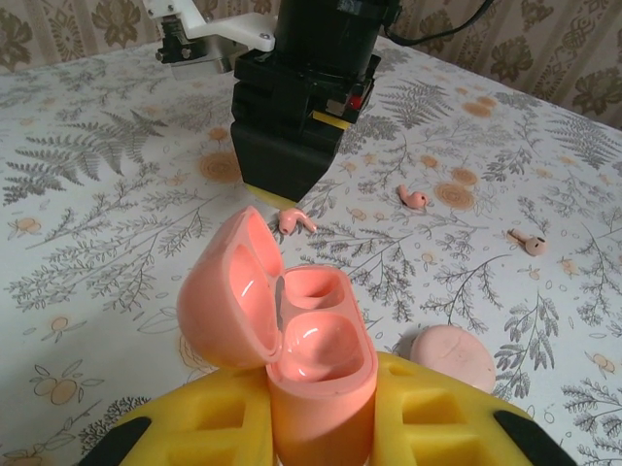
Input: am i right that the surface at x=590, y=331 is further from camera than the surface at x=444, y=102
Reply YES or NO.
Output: NO
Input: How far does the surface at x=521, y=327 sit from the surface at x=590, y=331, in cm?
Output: Around 5.5 cm
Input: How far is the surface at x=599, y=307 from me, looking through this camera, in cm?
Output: Around 29.0 cm
